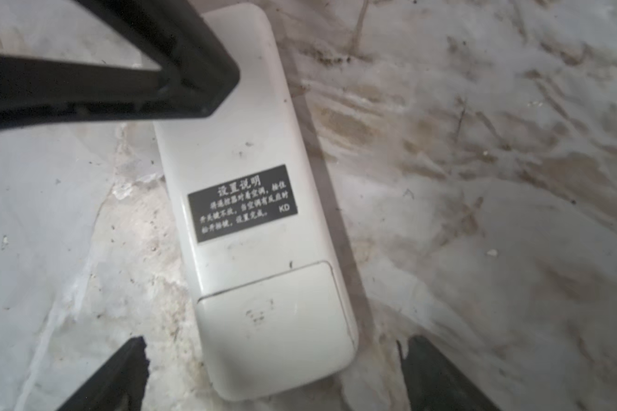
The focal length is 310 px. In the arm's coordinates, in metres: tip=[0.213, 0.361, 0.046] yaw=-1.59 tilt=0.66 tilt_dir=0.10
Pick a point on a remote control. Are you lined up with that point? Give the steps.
Remote control: at (252, 198)
Going straight down, the gripper lands at: (275, 343)
Offset right in the picture ≈ -0.008 m
Offset up in the picture ≈ 0.046 m
Picture right, in the arm's axes = (cos(yaw), sin(yaw)) = (cos(-1.59), sin(-1.59)) = (-0.019, -1.000)
Picture up, in the arm's axes = (-sin(yaw), cos(yaw)) = (1.000, -0.019)
Move = offset right · picture right + offset up · picture up = -0.008 · (-0.019, -1.000) + 0.046 · (1.000, -0.019) = (0.046, 0.007) m
New position = tip + move = (0.213, 0.361) + (0.046, 0.007) = (0.259, 0.368) m
Distance to move = √(0.046² + 0.007²) = 0.047 m
Lined up (within 0.02 m)? 0.047 ≥ 0.02, so no
